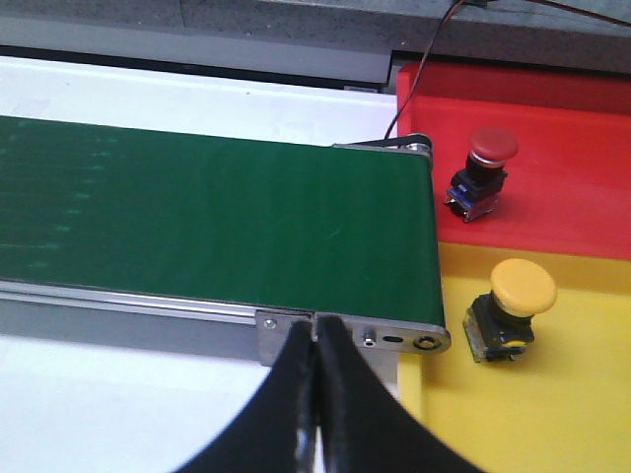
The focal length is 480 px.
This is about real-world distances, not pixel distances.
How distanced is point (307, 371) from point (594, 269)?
344 mm

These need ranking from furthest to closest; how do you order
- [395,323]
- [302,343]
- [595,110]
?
[595,110]
[395,323]
[302,343]

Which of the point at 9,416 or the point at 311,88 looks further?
the point at 311,88

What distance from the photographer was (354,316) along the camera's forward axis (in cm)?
27.8

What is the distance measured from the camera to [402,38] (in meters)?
0.485

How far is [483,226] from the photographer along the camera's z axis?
41.5 centimetres

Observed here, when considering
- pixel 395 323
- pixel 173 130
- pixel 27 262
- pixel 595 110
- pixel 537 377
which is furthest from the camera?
pixel 595 110

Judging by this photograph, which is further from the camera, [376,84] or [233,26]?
[376,84]

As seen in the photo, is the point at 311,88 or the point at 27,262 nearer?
the point at 27,262

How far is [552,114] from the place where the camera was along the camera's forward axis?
1.706 feet

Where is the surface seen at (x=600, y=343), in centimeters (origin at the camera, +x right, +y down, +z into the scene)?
(20.1, 8.3, 34.7)

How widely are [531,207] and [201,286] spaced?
300 mm

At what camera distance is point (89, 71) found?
53.6 centimetres

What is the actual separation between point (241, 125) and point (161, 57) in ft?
0.475

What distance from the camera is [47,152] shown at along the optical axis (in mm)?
359

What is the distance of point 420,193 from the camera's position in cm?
34.4

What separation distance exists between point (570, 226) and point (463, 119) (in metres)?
0.160

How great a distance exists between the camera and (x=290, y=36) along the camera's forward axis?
0.500 m

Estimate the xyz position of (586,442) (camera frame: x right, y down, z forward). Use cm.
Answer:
(16.6, 13.4, 30.2)

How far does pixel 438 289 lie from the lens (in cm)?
29.3

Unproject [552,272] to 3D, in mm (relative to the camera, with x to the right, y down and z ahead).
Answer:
(177, 35, 369)

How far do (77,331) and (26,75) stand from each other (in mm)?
338

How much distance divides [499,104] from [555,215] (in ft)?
0.524
